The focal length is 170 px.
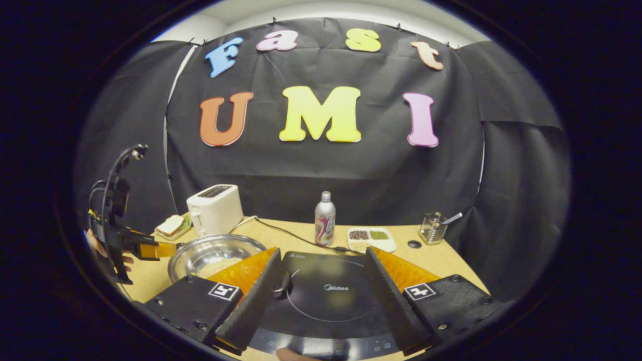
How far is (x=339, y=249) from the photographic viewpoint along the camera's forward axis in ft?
1.52

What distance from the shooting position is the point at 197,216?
1.394 feet

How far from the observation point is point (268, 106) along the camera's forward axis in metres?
0.68

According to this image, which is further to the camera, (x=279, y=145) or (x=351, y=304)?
(x=279, y=145)

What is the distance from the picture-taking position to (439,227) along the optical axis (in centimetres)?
44.1

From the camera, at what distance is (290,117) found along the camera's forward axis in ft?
2.29

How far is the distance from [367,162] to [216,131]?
74.6 cm

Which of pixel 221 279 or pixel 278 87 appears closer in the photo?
pixel 221 279

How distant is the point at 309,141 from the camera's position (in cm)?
70.7

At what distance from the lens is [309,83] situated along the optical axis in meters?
0.66

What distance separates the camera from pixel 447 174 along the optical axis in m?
0.65

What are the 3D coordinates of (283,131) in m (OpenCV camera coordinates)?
(-0.167, -0.252, 0.713)

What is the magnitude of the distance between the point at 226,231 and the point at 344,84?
0.85 meters

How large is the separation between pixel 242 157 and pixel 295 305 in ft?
2.35

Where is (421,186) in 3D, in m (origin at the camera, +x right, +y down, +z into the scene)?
(0.473, 0.029, 0.682)

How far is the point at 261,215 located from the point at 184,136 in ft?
2.20
